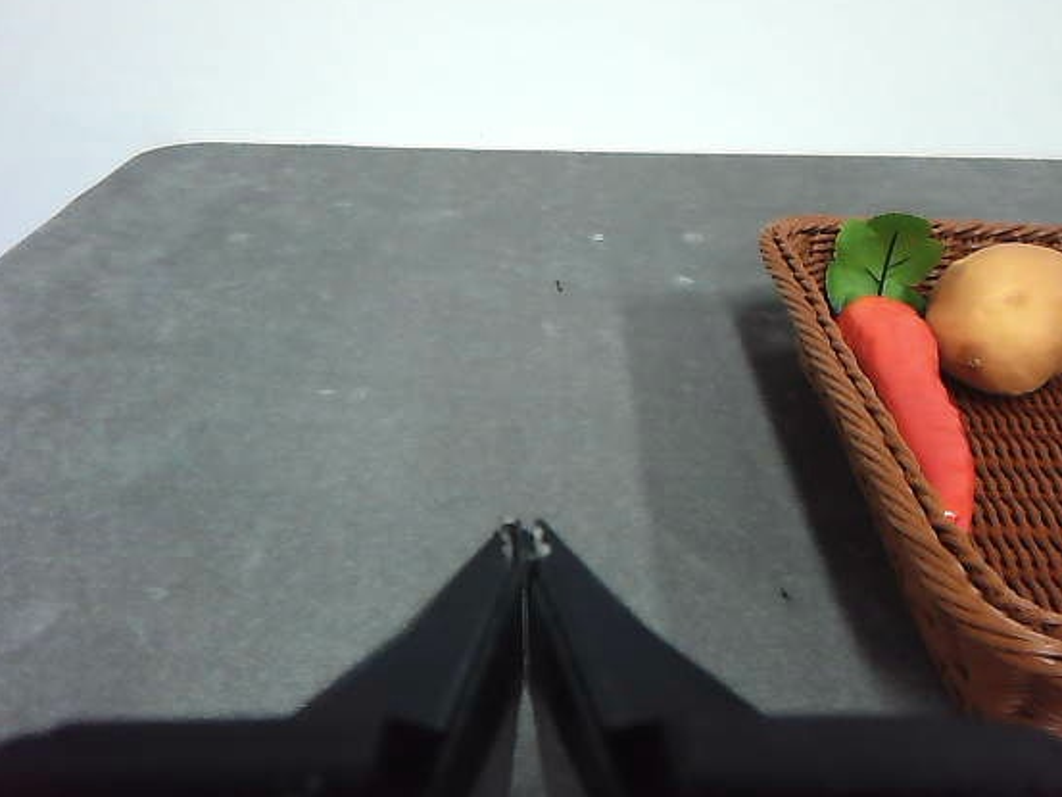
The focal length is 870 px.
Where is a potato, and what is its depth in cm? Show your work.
Location: (1009, 315)
Edge pixels: (989, 246), (1038, 387)
Apparent size = √((1038 - 989)² + (387 - 246)²) = 149 px
Physical size ≈ 6.6 cm
Distance from the camera = focal length · physical size / apparent size = 870 · 6.6 / 149 = 38.5 cm
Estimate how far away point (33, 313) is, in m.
0.462
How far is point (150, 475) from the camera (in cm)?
34.6
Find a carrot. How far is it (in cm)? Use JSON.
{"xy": [915, 402], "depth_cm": 33.4}
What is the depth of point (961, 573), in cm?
21.9
